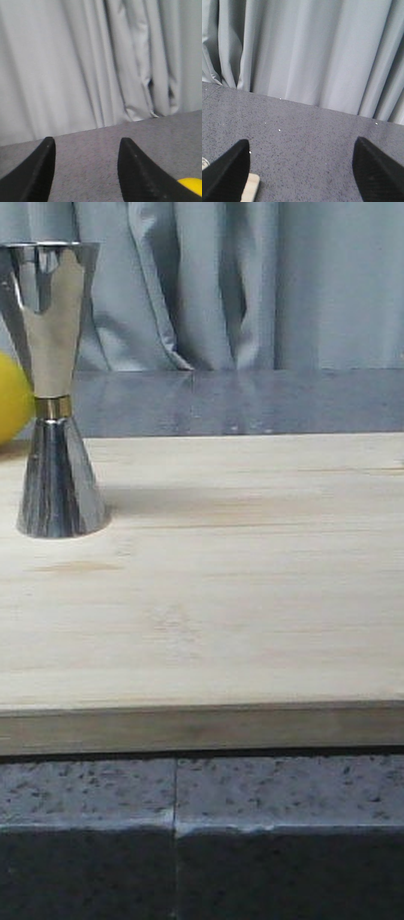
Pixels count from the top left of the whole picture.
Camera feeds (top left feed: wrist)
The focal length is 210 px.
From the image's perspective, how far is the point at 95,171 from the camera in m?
0.488

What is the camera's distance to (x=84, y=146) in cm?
58.6

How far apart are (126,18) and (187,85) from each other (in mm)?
314

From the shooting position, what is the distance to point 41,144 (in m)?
0.100

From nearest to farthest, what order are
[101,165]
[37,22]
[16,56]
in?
[101,165], [37,22], [16,56]

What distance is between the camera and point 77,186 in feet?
1.484

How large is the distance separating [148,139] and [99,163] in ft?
0.524

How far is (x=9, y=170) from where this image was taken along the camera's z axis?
0.522 metres

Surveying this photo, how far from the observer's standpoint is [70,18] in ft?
1.873

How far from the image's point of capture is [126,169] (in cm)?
10.3

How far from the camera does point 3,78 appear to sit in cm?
55.9

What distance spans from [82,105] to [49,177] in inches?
21.15

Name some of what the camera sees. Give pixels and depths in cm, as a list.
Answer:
- lemon (197, 187): 32.1 cm

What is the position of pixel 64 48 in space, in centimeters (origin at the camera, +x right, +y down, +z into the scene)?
(-10.1, -14.6, 56.2)

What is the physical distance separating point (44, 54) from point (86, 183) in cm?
35.4

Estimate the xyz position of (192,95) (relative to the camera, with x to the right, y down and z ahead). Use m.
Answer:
(0.309, -0.019, 0.732)

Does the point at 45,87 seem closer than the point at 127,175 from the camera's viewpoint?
No

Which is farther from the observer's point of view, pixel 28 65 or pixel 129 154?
pixel 28 65
